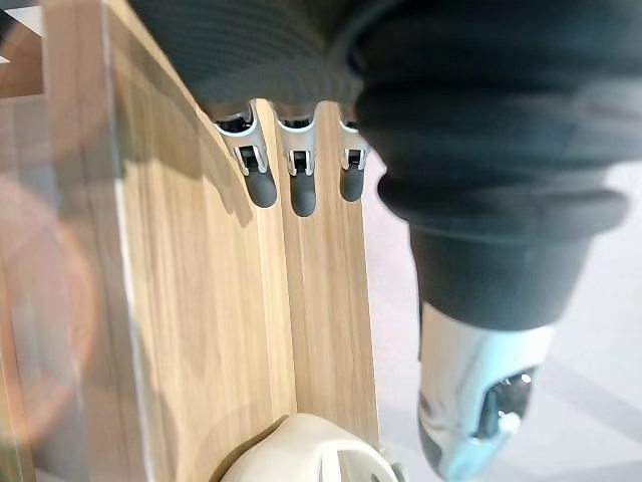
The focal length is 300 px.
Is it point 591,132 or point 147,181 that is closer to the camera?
point 591,132

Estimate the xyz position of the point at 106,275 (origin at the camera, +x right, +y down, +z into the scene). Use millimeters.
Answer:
(-46, 6, 62)

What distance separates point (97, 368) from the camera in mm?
54

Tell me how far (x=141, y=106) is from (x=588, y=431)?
1.837 feet

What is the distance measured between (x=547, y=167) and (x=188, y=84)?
6.8 cm

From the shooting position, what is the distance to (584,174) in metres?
0.044

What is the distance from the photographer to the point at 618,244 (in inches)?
14.64

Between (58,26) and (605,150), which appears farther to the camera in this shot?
(58,26)

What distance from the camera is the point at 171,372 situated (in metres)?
0.061

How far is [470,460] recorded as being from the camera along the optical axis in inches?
3.09

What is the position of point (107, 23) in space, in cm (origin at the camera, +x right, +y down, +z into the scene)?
(-5.1, -5.1, 6.9)

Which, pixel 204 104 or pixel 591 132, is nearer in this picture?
pixel 591 132

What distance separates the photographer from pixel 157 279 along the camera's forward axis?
6.2 centimetres

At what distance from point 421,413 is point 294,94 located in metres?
0.086

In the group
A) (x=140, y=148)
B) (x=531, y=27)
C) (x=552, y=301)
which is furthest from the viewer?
(x=140, y=148)

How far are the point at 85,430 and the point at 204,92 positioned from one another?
0.070m

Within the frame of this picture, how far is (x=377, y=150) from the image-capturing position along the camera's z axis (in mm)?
54

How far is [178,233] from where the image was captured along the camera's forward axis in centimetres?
9.0

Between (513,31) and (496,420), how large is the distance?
2.94 inches

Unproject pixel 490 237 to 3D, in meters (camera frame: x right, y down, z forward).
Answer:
(0.025, -0.002, 0.047)

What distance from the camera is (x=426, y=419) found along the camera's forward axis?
8.2 cm

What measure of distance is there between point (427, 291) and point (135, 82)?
3.31 inches

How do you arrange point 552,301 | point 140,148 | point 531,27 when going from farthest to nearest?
point 140,148, point 552,301, point 531,27
